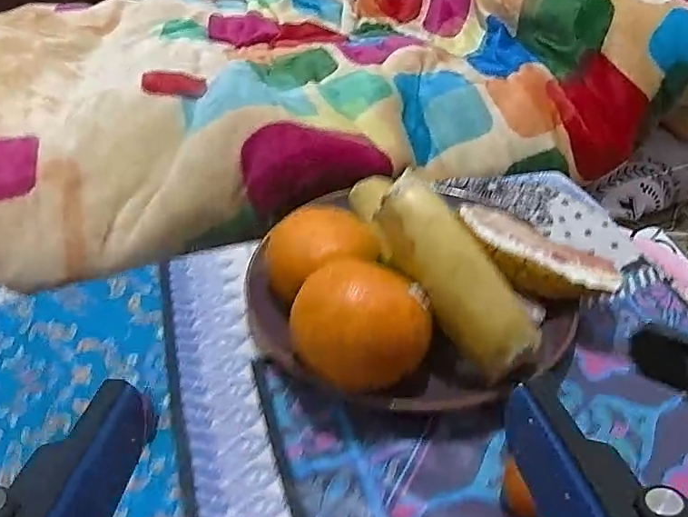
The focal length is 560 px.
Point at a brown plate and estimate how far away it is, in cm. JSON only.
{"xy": [438, 385], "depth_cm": 27.1}
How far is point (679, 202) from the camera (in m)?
0.725
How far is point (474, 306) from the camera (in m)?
0.253
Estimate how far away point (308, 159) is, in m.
0.513
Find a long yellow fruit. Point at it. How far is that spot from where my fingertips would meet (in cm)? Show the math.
Where the fingertips would meet: pixel (325, 385), depth ~ 13.1 cm
Long yellow fruit: pixel (478, 312), depth ~ 25.2 cm
Ahead = object depth - fingertip depth = 25.2 - 13.1 = 12.1 cm
Right of the fingertips ~ 7.1 cm
Down from the fingertips ~ -0.1 cm
Straight-line distance = sqrt(ahead**2 + right**2 + down**2) = sqrt(12.1**2 + 7.1**2 + (-0.1)**2) = 14.0 cm
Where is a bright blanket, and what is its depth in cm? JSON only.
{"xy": [44, 147], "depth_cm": 53.4}
